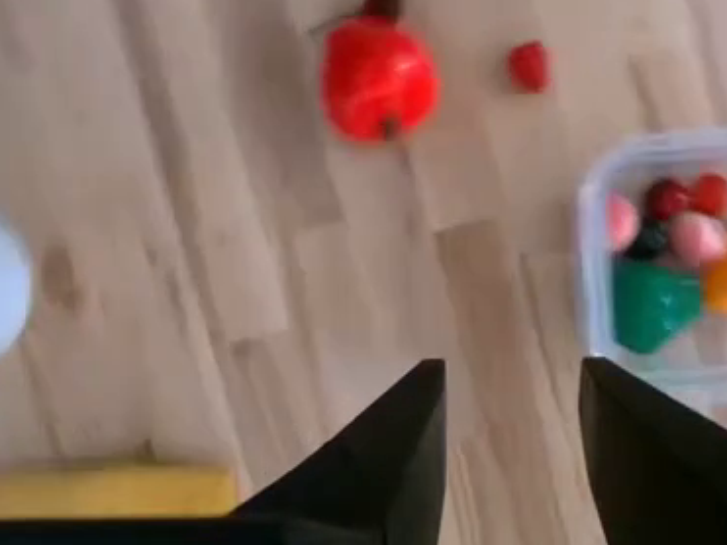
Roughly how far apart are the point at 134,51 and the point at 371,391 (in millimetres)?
222

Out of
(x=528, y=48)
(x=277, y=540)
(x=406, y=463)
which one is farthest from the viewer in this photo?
(x=528, y=48)

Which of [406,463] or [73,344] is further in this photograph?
[73,344]

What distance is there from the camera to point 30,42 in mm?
360

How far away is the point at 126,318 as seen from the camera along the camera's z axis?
0.363 metres

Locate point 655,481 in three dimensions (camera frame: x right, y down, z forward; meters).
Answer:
(0.034, 0.024, 0.070)

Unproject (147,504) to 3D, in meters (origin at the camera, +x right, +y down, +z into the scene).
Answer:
(-0.109, 0.120, 0.346)

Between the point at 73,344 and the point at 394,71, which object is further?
the point at 73,344

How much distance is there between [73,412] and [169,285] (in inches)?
3.34

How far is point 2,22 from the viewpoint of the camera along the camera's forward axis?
36.0 cm

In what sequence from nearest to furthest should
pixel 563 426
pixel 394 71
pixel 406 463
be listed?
1. pixel 406 463
2. pixel 394 71
3. pixel 563 426

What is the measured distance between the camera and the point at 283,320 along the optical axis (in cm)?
36.1

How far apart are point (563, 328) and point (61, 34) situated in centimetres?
31.4

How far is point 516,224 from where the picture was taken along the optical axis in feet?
1.165

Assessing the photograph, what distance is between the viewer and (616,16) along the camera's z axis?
0.348 metres

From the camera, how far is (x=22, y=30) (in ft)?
1.182

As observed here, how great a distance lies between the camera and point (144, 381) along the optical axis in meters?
0.364

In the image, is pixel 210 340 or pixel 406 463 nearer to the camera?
pixel 406 463

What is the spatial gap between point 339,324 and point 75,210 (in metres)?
0.151

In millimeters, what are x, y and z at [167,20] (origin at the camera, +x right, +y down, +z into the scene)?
(-102, -134, 357)

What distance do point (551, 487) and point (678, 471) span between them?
1.066 feet

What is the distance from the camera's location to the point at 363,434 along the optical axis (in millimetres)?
77

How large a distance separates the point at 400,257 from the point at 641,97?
0.552ft
